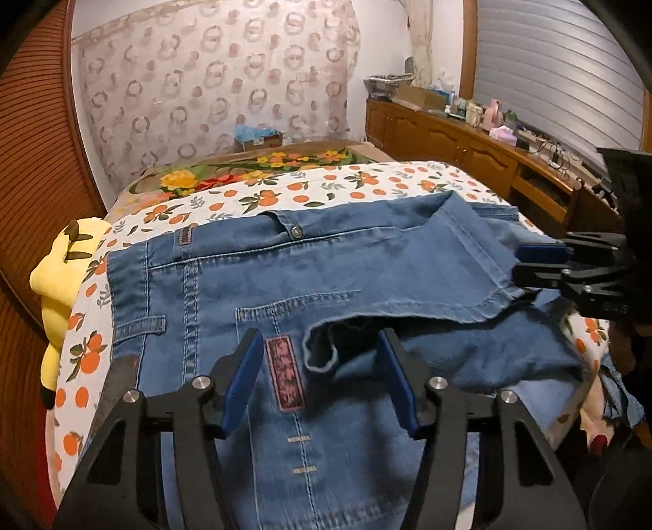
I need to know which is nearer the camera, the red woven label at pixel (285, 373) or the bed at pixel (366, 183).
red woven label
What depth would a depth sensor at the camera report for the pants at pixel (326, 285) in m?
0.182
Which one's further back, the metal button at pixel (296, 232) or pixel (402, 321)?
metal button at pixel (296, 232)
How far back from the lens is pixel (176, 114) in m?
1.365
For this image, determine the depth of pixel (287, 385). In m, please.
0.134
